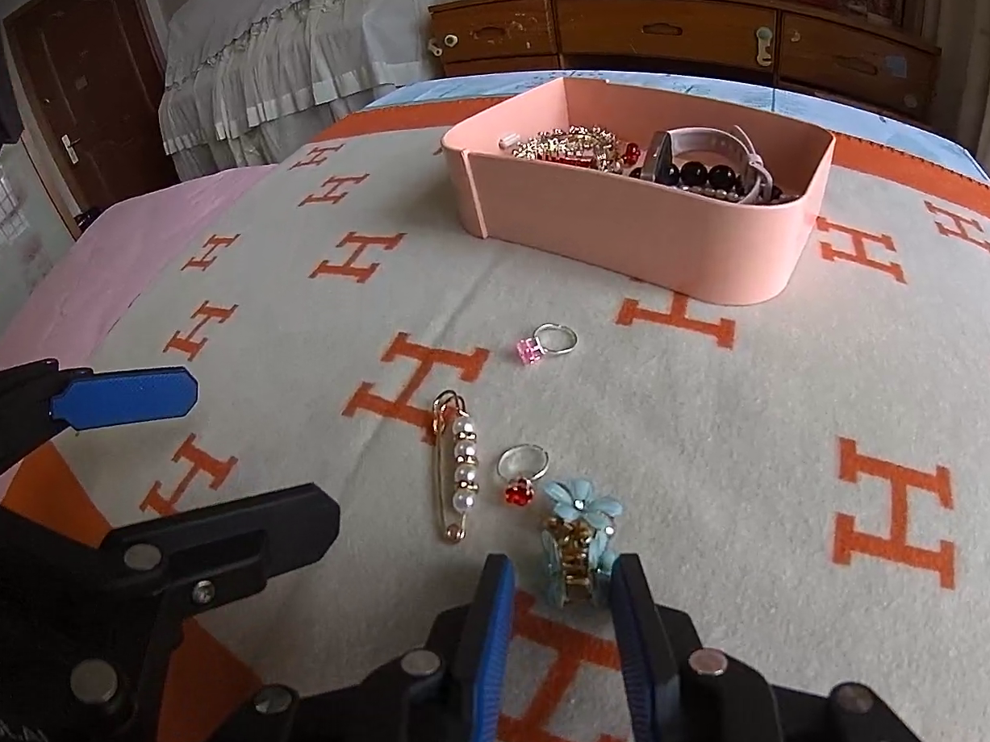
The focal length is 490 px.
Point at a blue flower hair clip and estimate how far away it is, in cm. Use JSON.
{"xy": [579, 531], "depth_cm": 12.4}
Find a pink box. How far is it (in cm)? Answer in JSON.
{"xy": [709, 250], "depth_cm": 16.6}
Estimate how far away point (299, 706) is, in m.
0.063
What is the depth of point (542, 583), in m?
0.131
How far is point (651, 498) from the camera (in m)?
0.141
